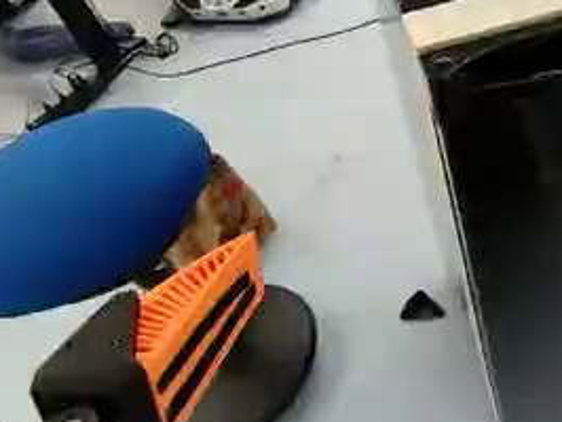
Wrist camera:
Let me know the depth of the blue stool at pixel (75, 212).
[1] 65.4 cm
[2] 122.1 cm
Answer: [1]
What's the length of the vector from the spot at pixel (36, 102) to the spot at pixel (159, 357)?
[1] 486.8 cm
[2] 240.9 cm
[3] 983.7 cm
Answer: [2]
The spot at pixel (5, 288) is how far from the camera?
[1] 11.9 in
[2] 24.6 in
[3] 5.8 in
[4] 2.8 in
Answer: [2]
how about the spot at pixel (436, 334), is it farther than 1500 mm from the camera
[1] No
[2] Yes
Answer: [1]
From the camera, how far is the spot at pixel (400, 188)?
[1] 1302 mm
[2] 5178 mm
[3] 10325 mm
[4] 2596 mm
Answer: [1]
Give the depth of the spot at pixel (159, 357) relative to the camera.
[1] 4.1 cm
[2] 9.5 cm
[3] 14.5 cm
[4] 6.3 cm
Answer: [3]
